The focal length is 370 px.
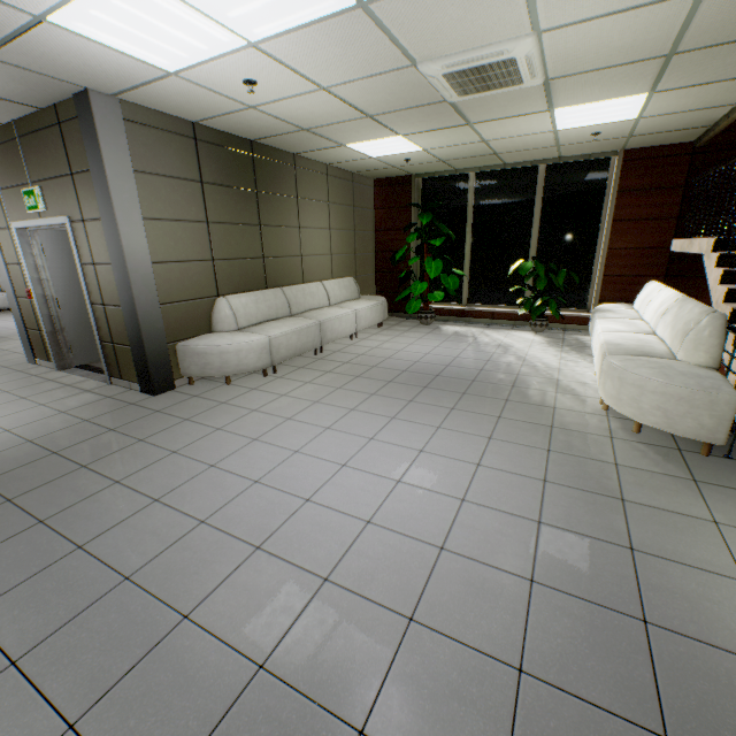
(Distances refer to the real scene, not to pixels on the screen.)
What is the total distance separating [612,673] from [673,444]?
2504 mm

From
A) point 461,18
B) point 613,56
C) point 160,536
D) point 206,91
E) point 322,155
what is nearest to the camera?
point 160,536

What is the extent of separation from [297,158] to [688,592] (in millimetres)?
7228

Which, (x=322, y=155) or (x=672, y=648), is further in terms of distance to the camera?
(x=322, y=155)

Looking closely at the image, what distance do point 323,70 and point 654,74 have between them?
10.6 ft

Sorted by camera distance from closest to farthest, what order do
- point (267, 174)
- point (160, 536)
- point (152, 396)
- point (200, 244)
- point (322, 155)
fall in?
point (160, 536), point (152, 396), point (200, 244), point (267, 174), point (322, 155)

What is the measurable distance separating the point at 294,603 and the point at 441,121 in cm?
551

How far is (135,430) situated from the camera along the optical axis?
3.78 meters

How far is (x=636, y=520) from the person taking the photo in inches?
94.7

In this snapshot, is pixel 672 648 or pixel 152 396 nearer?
pixel 672 648

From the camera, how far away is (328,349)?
21.9 feet

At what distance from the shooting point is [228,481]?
291cm

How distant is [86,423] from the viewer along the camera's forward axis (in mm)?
3955

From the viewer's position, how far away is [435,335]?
7.52 metres

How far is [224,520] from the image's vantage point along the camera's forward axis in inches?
98.0

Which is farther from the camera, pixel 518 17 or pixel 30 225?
pixel 30 225

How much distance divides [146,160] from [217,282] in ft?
5.32

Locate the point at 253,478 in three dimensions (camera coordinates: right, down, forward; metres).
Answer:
(-0.91, 0.88, 2.93)

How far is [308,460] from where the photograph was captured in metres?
3.17

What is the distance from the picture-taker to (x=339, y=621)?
180cm

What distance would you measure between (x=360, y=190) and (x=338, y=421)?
254 inches

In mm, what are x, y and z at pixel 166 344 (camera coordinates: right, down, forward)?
(-2579, -301, 4703)

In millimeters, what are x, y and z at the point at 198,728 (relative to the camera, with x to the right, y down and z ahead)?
(-649, 1379, 1407)
